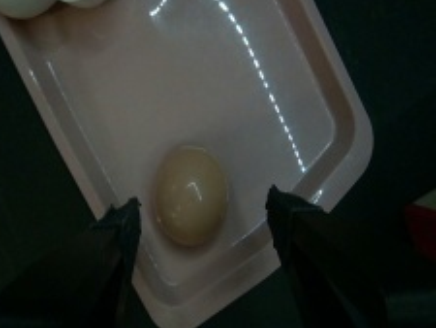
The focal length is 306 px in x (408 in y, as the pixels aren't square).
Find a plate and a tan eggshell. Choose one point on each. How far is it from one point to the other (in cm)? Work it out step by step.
Plate: pixel (173, 61), depth ≈ 18.3 cm
Tan eggshell: pixel (188, 193), depth ≈ 16.1 cm
Gap across the image ≈ 5.9 cm
Depth gap = 18.3 - 16.1 = 2.2 cm
Straight-line distance = sqrt(gap across the image^2 + depth gap^2) = sqrt(5.9^2 + 2.2^2) = 6.3 cm
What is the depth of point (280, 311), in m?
0.187
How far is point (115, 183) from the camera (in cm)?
18.4
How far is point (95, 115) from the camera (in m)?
0.183
